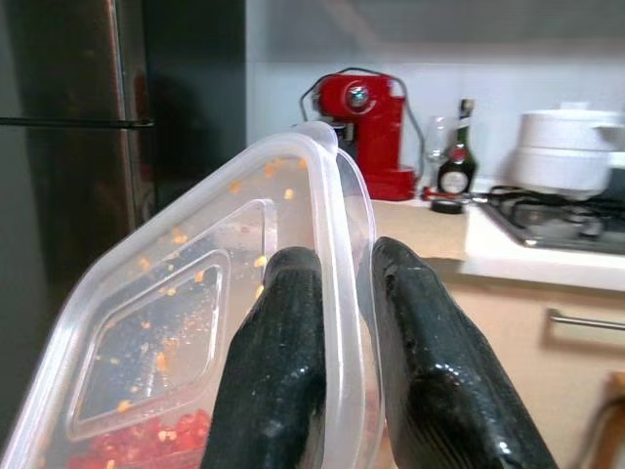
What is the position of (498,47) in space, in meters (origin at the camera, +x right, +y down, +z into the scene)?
(0.418, -0.413, 0.886)

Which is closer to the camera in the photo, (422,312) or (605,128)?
(422,312)

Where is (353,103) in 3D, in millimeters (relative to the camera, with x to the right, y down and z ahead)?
(83, -270, 838)

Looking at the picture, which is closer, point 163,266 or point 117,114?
point 163,266

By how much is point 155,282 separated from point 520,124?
97.2 centimetres

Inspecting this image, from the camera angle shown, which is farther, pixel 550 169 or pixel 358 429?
pixel 550 169

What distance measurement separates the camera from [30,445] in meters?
0.175

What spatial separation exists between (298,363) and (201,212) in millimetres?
119

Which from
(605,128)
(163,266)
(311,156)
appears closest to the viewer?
(311,156)

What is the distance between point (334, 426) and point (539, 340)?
2.103 ft

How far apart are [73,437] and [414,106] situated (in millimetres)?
941

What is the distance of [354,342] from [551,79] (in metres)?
1.039

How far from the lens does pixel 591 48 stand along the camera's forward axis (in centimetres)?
86.2

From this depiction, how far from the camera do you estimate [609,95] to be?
0.882 m

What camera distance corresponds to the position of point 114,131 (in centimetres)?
56.7

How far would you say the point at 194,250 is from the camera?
16.6cm

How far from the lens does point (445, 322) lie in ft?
0.212

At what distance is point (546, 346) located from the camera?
1.960 feet

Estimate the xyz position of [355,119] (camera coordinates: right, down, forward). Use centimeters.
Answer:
(9.2, -24.1, 86.0)

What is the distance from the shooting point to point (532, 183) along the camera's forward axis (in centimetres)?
85.1

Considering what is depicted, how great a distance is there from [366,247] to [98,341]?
6.59 inches

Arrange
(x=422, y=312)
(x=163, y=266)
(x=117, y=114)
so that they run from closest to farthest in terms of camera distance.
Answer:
(x=422, y=312) → (x=163, y=266) → (x=117, y=114)

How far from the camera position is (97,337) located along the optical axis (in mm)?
200
